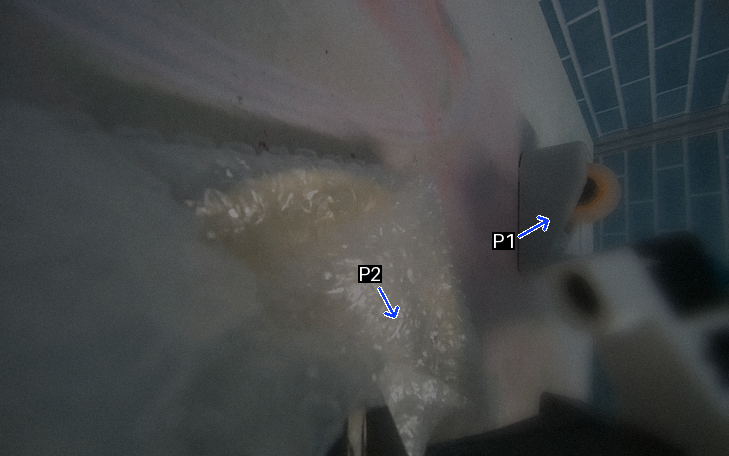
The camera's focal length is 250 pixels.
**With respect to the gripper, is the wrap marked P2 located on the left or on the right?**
Right.

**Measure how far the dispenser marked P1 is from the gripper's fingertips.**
22.4 cm.

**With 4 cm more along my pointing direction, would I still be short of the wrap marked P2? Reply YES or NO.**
NO.

